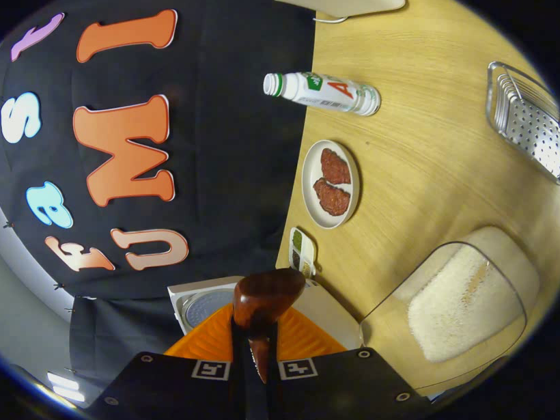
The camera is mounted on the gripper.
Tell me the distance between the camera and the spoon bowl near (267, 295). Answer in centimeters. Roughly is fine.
8
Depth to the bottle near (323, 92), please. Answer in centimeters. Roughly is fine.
26
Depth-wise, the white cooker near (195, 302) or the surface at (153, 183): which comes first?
white cooker near (195, 302)
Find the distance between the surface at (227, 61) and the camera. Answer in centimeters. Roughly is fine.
44
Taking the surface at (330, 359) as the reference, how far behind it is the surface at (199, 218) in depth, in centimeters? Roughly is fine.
66
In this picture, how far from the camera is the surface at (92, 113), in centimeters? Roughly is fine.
39
